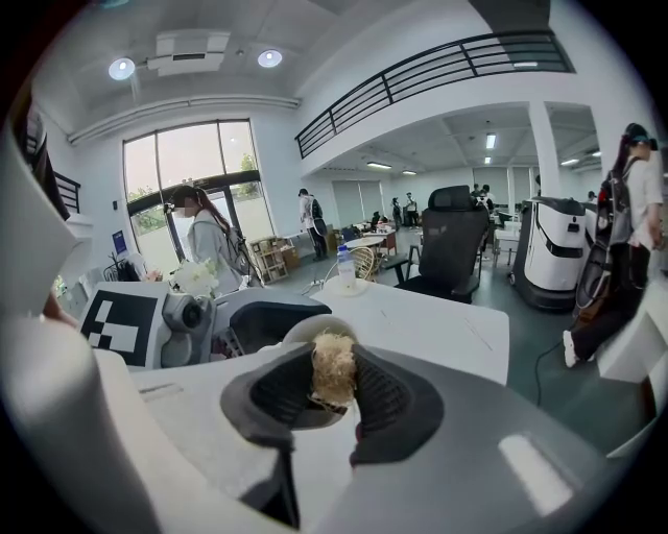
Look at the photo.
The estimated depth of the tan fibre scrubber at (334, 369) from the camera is 0.1 metres.
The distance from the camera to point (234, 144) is 3.3 metres.
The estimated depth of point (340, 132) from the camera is 2.8 metres.
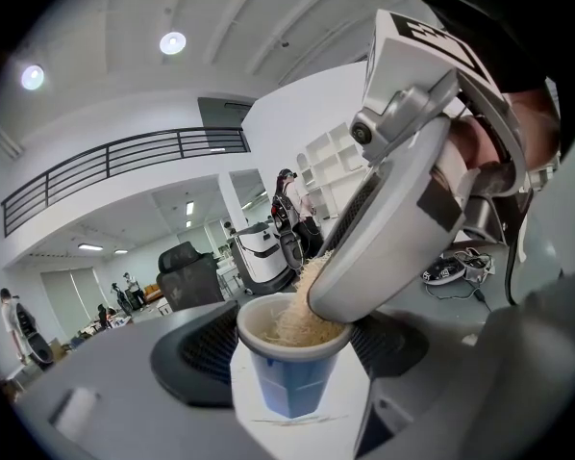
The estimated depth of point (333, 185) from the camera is 2.1 metres.
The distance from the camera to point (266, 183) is 3.3 metres.
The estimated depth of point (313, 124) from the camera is 2.0 metres.
